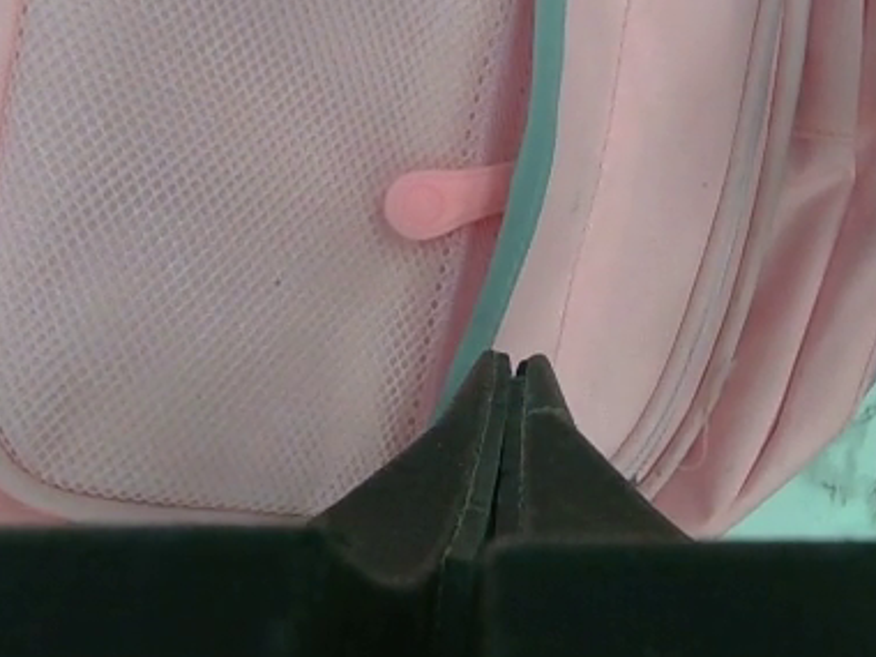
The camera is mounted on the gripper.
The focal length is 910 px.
### How far does the pink student bag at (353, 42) lie from the point of view of this shot? [mm] No need to be exact. Just the number.
175

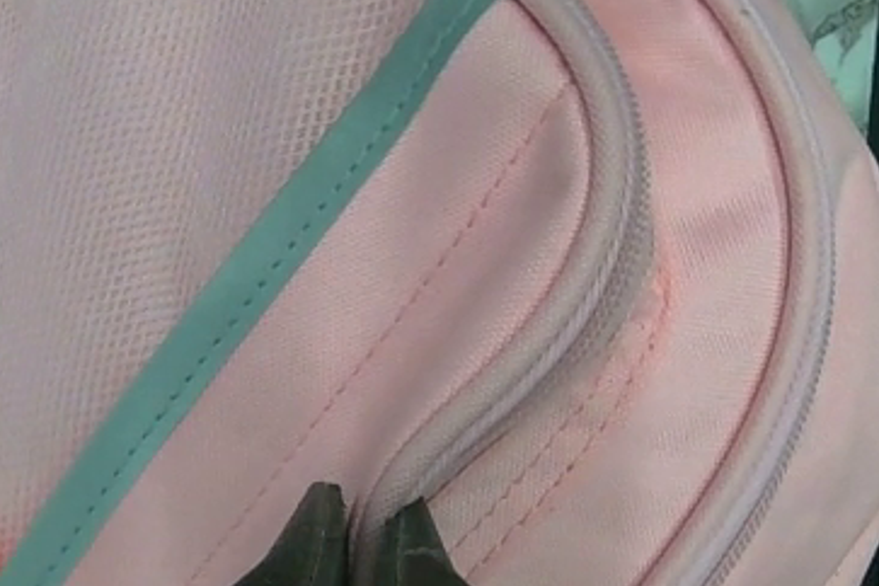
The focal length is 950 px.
### How far does the pink student bag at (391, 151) lie from the point of view of this shot? [mm] No need to be exact. Just the number.
158

